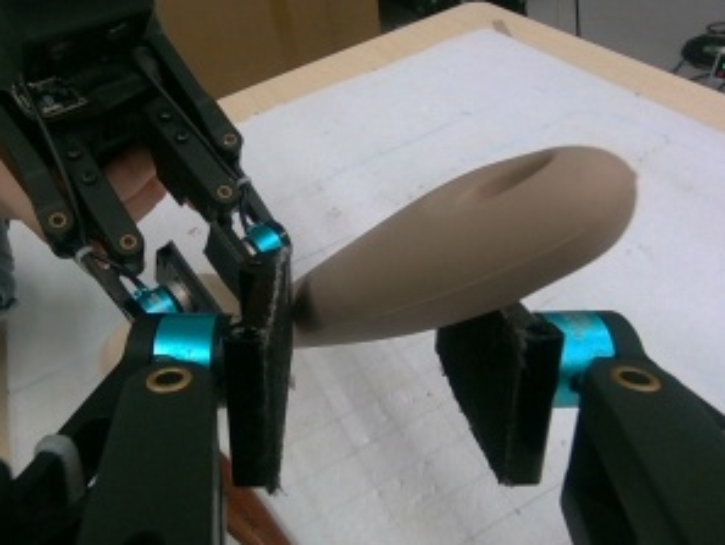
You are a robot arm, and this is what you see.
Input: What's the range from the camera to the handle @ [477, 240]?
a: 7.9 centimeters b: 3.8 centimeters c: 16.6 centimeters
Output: a
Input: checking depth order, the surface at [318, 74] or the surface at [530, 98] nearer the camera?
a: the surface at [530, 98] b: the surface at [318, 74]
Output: a
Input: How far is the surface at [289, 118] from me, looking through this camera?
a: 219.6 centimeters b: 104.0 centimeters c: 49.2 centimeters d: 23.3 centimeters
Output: c
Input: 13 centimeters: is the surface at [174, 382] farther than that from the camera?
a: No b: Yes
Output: a
